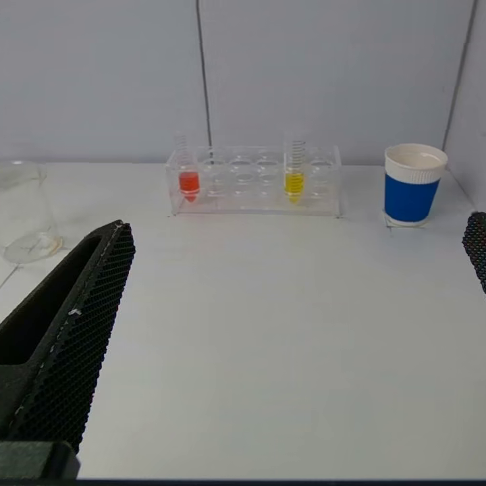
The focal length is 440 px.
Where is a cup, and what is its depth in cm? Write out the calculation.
Position in the image: (416, 160)
Edge pixels: (414, 225), (416, 144)
Span in pixels = √((416 - 414)² + (225 - 144)²) = 81 px
Physical span ≈ 10.9 cm
Depth = focal length · physical span / span in pixels = 440 · 10.9 / 81 = 59.2 cm
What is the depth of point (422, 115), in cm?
71.1
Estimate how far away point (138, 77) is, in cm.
70.2
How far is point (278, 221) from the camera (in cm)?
60.4
